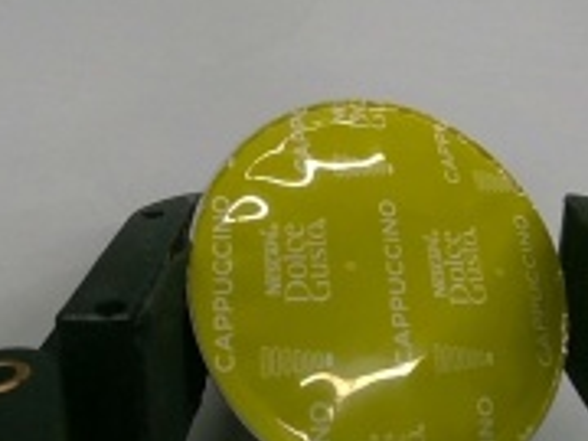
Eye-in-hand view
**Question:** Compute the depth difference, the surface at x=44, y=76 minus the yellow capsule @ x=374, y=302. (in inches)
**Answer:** The surface at x=44, y=76 is more remote from the camera than the yellow capsule @ x=374, y=302 by 4.3 in.

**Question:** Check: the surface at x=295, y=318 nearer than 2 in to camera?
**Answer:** no

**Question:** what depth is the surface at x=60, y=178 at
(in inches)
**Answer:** The camera is separated from the surface at x=60, y=178 by 7.4 in.

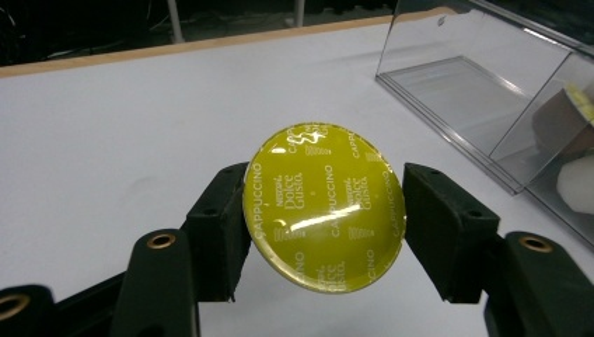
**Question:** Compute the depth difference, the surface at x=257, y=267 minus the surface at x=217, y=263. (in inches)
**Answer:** The surface at x=257, y=267 is more remote from the camera than the surface at x=217, y=263 by 5.8 in.

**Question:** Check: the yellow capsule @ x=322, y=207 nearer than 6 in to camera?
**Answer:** yes

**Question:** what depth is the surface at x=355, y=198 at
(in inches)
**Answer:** The camera is separated from the surface at x=355, y=198 by 3.7 in.

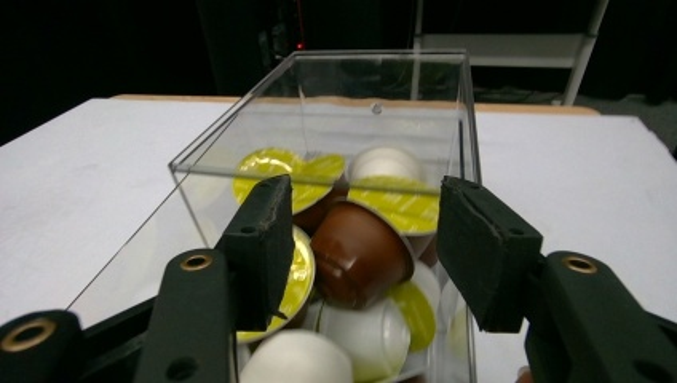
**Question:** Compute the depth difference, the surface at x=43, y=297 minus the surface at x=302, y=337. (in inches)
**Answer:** The surface at x=43, y=297 is more remote from the camera than the surface at x=302, y=337 by 5.1 in.

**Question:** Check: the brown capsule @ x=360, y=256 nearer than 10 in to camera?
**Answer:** yes

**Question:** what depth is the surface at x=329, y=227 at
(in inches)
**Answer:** The camera is separated from the surface at x=329, y=227 by 6.2 in.

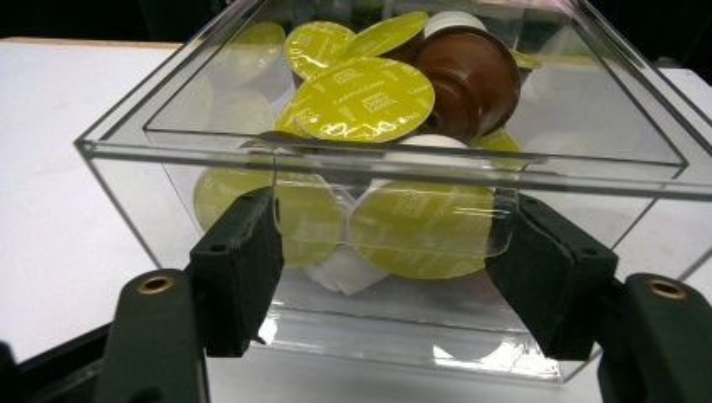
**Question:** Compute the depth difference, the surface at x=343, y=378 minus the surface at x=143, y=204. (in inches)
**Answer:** The surface at x=343, y=378 is more remote from the camera than the surface at x=143, y=204 by 2.1 in.

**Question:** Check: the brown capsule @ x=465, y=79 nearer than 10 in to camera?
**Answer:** yes

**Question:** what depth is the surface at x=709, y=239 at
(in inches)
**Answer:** The camera is separated from the surface at x=709, y=239 by 3.4 in.

